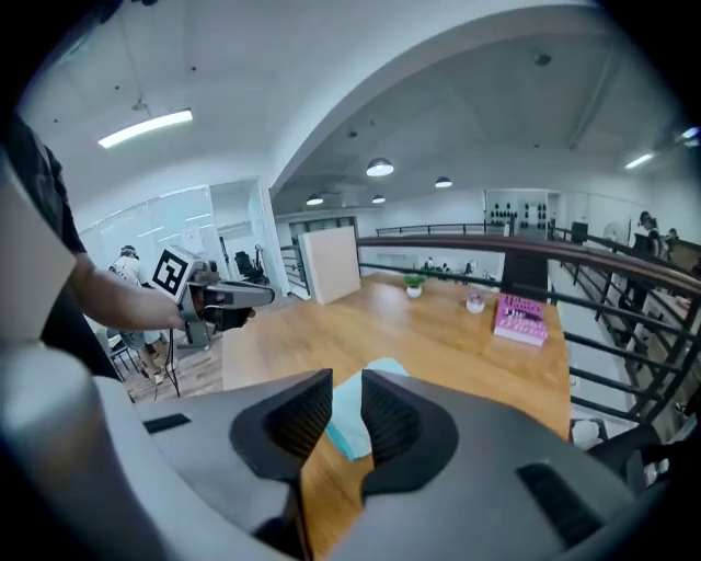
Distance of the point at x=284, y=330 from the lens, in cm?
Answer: 58.7 cm from the camera.
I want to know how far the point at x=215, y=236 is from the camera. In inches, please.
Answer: Its depth is about 90.4 in.
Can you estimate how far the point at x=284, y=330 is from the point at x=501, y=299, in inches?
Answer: 32.5 in or so.
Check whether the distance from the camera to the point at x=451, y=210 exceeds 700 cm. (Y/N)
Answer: N
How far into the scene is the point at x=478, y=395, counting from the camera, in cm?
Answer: The camera is 24.7 cm from the point at x=478, y=395.
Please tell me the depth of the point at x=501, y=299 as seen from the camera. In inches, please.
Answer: Somewhere near 19.4 in.
